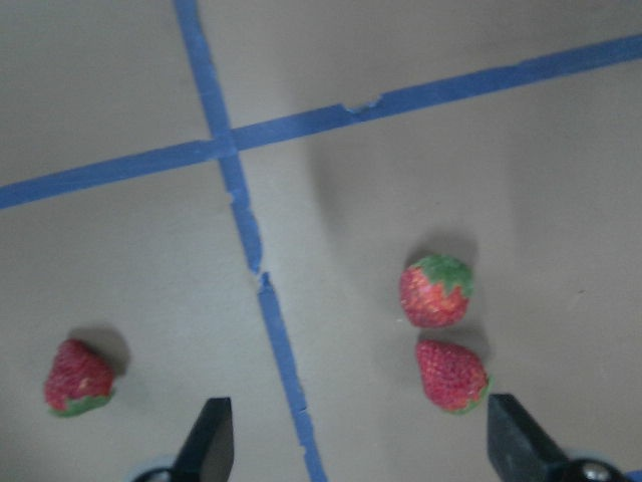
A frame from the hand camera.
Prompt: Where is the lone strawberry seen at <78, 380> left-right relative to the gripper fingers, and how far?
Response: left by 0.128 metres

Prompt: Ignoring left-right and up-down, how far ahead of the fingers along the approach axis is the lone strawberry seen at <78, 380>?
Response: 0.056 metres

